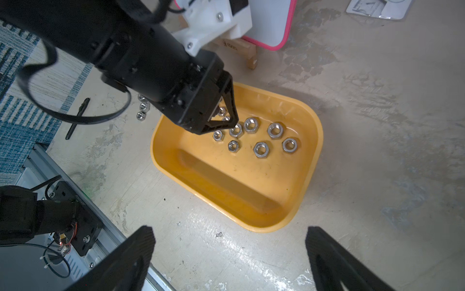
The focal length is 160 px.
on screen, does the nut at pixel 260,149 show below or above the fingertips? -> above
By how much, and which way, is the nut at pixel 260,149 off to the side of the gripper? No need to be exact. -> right 2 inches
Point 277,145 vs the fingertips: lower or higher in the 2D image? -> higher
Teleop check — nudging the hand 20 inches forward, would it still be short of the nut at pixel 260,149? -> nope
